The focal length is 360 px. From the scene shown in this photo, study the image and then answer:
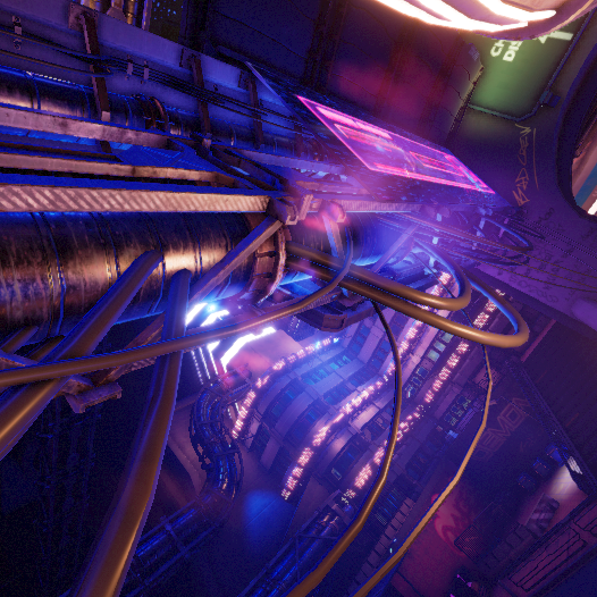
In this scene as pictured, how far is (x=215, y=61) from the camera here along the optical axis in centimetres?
724

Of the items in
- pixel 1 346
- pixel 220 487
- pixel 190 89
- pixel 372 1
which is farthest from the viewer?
pixel 220 487

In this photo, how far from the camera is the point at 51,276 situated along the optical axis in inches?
118

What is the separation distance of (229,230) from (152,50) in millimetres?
4371

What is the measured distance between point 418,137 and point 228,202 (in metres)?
13.7

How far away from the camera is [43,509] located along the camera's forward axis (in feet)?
84.4

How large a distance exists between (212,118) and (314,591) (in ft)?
90.6

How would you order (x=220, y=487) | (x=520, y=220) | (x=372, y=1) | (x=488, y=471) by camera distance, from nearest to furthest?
(x=372, y=1) < (x=520, y=220) < (x=220, y=487) < (x=488, y=471)

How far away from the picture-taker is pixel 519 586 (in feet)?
67.2

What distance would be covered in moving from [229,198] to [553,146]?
70.5 ft

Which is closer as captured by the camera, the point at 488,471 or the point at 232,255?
the point at 232,255

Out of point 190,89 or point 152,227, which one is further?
point 190,89

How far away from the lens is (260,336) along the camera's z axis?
4299cm

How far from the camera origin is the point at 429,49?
45.1ft

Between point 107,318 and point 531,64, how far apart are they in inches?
924

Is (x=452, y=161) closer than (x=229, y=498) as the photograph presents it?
Yes

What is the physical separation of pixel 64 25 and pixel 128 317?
4.84m

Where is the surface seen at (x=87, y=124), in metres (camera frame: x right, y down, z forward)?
(-2.57, -2.13, 4.27)

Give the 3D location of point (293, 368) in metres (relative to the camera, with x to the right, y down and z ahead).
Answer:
(-0.59, 7.32, 38.94)

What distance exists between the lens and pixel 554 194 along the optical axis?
19.1 metres

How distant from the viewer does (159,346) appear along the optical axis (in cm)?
243

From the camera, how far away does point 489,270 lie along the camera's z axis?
2162 centimetres

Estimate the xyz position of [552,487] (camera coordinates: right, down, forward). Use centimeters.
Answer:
(1762, 1308, 2640)
